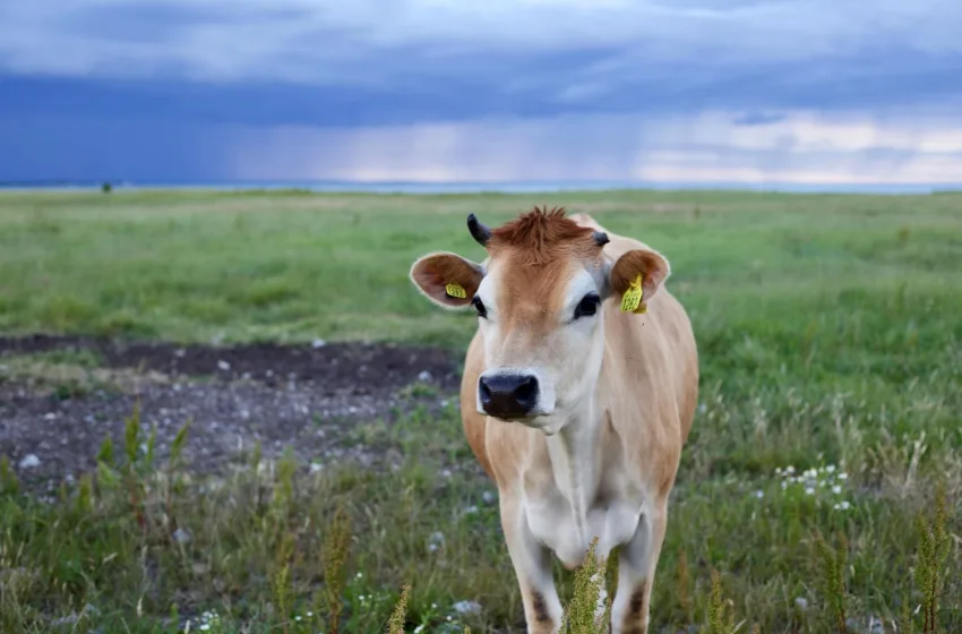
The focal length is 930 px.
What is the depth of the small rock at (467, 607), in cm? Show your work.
Endpoints: (452, 607), (481, 607)
Physical size ≈ 15.6 cm
Size in the image = 481 − 452 = 29 px
Depth = focal length × physical size / size in the image = 930 × 15.6 / 29 = 500.3 cm
